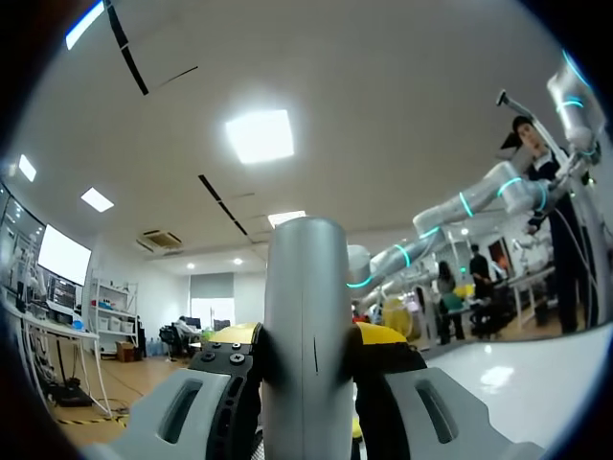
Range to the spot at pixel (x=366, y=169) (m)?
2.50 m
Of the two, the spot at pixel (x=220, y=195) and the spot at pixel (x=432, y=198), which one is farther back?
the spot at pixel (x=432, y=198)
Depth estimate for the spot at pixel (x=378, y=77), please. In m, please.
1.31 m
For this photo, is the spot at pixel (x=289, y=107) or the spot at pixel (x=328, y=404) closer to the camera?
the spot at pixel (x=328, y=404)
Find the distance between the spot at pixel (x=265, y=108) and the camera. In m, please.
1.55 m
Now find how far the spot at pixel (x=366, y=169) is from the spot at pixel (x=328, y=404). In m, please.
2.72 m
